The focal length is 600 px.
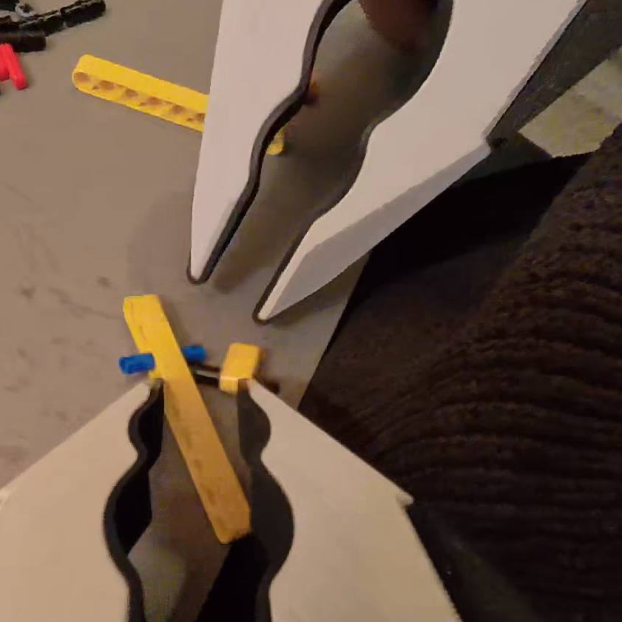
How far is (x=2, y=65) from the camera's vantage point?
0.643 ft

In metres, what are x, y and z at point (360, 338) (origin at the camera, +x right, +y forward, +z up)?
(0.012, 0.185, -0.010)

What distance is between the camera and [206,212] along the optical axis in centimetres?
15.6

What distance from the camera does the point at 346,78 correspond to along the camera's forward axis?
0.253 metres

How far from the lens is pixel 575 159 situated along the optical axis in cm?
26.7

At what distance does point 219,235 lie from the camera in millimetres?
157

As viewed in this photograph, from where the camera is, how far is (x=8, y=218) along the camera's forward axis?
17.0cm

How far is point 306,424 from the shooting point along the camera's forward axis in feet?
0.376

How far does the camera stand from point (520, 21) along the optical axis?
152 millimetres

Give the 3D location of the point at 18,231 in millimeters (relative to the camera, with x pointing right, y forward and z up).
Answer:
(-86, 169, 22)

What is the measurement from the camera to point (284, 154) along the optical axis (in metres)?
0.221
